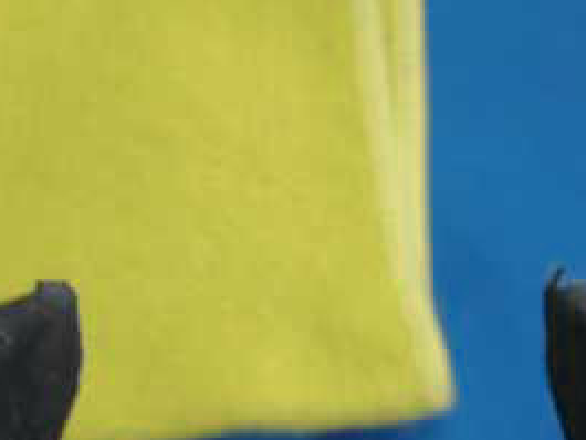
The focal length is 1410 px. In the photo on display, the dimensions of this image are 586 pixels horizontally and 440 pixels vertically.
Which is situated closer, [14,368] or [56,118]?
[14,368]

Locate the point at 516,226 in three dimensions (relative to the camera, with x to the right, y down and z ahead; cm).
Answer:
(4.4, 0.1, 27.5)

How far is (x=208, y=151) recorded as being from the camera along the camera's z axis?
25.2 centimetres

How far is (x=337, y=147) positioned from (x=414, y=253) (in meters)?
0.03

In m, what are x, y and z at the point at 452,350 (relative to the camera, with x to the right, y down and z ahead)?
(0.031, 0.025, 0.270)

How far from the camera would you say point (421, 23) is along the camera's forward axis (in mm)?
281

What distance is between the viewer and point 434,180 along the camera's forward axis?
0.903ft

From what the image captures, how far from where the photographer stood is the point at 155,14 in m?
0.26

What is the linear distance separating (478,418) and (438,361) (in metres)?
0.03

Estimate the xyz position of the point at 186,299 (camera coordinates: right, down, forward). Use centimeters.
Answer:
(-1.9, 1.4, 24.6)

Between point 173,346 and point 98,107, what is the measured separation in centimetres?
4.6

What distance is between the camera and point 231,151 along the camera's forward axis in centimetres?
25.2

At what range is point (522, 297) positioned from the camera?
0.896ft

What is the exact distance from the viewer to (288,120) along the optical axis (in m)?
0.25

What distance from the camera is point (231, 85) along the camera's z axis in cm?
25.6

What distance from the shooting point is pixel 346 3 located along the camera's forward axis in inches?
10.35

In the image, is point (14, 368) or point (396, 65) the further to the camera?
point (396, 65)

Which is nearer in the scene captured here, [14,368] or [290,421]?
[14,368]

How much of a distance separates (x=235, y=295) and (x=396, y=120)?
47mm

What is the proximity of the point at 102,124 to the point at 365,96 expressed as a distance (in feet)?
0.16
